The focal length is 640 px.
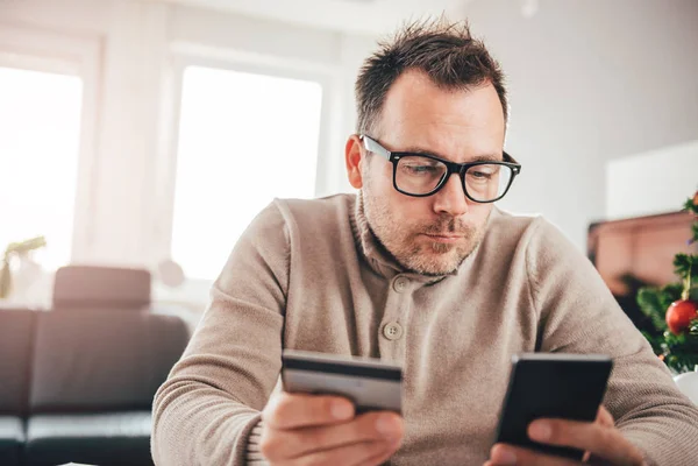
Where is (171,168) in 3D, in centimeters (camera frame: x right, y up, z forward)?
(-130, 47, 471)

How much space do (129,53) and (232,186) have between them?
1.19 metres

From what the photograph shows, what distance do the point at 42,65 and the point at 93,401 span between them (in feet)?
8.91

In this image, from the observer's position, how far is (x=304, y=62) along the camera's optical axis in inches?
197

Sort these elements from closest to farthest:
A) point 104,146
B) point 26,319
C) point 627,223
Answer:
point 627,223 < point 26,319 < point 104,146

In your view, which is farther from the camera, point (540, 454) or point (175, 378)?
point (175, 378)

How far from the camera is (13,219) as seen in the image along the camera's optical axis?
4.45 metres

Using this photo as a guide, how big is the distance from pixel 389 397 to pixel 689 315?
120 centimetres

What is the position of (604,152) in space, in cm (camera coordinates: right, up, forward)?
(114, 36, 286)

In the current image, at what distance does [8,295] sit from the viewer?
3.66 metres

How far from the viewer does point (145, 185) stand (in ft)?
15.2

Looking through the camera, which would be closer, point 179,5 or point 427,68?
point 427,68

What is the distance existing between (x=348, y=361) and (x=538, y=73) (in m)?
3.24

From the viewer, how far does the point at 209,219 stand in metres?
4.81

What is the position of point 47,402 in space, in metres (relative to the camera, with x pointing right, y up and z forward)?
(-1.35, -0.75, 2.86)

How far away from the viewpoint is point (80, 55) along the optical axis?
4590mm

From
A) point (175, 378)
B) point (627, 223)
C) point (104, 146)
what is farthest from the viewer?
point (104, 146)

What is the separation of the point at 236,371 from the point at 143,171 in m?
3.84

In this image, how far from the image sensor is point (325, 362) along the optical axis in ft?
2.07

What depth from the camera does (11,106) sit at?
14.6 feet

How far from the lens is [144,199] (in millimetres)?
4617

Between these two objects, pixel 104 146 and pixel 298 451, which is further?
pixel 104 146

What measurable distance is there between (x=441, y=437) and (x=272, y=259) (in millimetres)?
441
